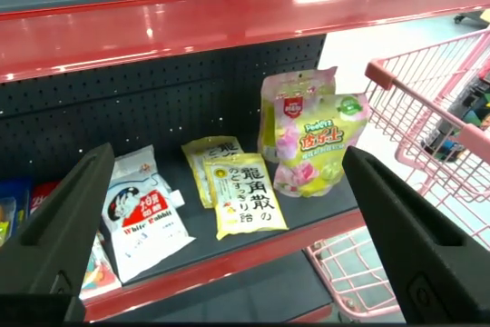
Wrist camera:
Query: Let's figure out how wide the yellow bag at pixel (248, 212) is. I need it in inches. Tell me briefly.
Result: The width of the yellow bag at pixel (248, 212) is 4.8 inches.
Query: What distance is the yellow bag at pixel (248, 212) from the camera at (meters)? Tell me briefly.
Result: The yellow bag at pixel (248, 212) lies at roughly 0.553 meters from the camera.
